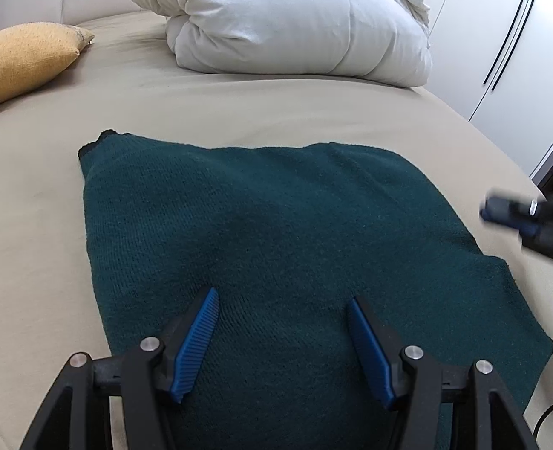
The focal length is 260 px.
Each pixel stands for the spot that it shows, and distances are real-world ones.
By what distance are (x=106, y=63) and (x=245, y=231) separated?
0.455 metres

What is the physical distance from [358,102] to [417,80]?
0.321m

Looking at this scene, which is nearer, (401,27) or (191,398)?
(191,398)

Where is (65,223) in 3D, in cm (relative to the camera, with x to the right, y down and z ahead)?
(-13.1, -0.2, 12.5)

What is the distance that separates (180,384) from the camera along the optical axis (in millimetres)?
63

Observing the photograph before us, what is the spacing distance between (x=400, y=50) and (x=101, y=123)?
506 mm

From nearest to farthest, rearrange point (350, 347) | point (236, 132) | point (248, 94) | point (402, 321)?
point (350, 347), point (402, 321), point (236, 132), point (248, 94)

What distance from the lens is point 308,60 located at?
1.085ft

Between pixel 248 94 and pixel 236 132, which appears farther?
pixel 248 94

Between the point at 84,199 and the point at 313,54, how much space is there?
34.8 centimetres

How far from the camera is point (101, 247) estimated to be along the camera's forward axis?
0.344 ft

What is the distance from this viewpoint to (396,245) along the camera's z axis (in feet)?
0.485

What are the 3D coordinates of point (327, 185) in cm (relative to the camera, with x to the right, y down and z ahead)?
(3.3, -2.5, 16.5)

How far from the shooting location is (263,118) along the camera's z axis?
0.245 meters

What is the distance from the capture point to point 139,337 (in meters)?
0.086

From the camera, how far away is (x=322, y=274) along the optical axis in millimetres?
122

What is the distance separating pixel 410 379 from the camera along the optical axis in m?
0.061

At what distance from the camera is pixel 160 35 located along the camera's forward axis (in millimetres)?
506

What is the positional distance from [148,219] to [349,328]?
10.5cm

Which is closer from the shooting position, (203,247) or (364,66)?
(203,247)

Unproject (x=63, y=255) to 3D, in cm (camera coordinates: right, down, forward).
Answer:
(-12.1, 1.6, 11.2)

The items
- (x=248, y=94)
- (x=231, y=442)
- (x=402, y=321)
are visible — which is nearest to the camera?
(x=231, y=442)

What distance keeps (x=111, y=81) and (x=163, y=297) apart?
0.338m
